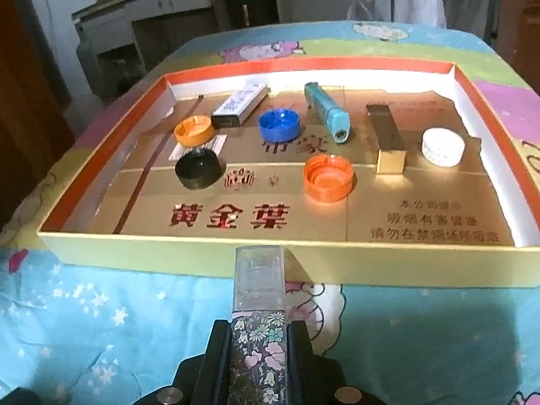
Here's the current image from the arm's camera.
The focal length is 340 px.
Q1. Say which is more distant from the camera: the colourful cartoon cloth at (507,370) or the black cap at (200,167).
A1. The black cap is further.

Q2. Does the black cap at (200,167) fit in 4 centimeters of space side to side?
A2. Yep

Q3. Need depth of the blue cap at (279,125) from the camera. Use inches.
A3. 9.4 inches or so.

